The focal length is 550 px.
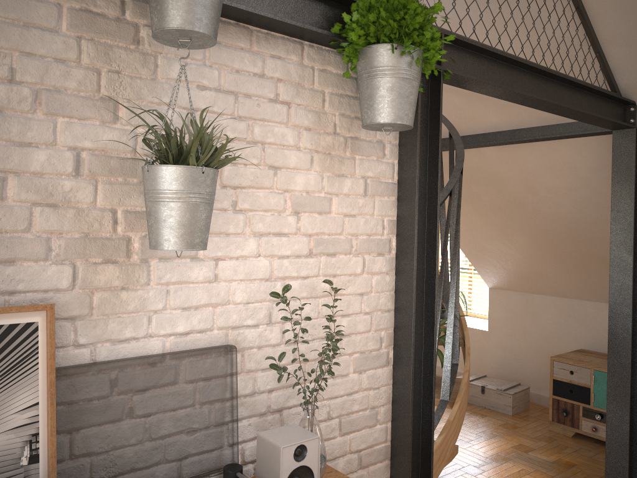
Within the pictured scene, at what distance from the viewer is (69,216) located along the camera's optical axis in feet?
4.53

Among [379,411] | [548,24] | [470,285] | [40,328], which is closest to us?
[40,328]

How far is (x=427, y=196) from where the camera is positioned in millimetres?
2166

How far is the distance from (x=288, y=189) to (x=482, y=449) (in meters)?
3.45

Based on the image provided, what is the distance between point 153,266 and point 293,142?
607 millimetres

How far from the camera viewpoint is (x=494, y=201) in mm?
4708

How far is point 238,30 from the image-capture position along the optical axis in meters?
1.68

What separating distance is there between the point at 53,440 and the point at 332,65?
4.55 ft

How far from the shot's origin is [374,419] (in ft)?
6.74

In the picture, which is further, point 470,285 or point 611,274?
point 470,285

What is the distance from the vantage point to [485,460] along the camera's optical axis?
13.5 ft

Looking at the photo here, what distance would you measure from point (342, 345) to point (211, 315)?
0.54 metres

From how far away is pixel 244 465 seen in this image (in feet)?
5.60

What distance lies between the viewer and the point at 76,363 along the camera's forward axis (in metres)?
1.39

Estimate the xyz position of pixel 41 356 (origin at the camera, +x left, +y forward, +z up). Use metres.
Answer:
(0.65, 1.29, -0.33)

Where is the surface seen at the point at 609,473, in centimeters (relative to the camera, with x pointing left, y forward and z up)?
(-174, 330, -155)

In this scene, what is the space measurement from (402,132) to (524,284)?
3938 millimetres

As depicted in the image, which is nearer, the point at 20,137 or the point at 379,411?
the point at 20,137

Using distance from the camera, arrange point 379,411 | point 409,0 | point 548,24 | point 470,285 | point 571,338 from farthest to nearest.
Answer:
1. point 470,285
2. point 571,338
3. point 548,24
4. point 379,411
5. point 409,0

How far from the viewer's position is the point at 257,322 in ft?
5.67

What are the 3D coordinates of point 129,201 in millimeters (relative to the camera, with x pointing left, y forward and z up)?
(505, 1474, 36)

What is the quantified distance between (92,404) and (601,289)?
15.2ft

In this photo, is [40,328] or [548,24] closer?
[40,328]
